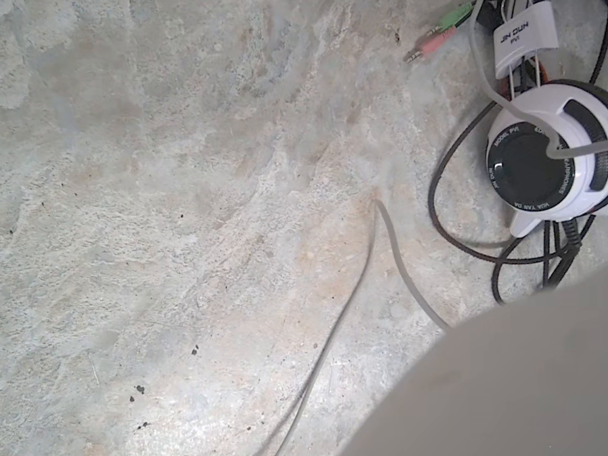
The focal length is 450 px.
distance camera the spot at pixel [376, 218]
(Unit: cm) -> 39 cm.
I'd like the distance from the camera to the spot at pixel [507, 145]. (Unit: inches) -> 15 in.
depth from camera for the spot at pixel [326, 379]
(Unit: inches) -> 15 in.
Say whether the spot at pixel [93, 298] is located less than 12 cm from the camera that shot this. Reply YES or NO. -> NO.
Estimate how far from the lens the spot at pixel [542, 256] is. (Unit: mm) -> 431 mm.
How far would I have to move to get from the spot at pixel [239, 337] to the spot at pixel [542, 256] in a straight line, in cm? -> 28 cm.
